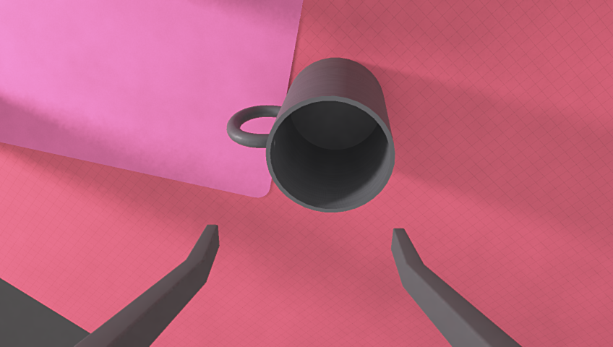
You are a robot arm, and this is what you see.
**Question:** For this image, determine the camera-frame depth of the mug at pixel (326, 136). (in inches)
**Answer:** 14.6 in

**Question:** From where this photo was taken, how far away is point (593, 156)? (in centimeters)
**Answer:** 36.1 cm

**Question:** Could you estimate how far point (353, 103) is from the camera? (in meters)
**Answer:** 0.254 m

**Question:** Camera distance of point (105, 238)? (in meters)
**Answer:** 0.457 m

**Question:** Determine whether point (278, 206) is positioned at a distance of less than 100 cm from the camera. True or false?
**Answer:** true

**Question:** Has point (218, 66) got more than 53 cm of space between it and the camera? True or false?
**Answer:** false

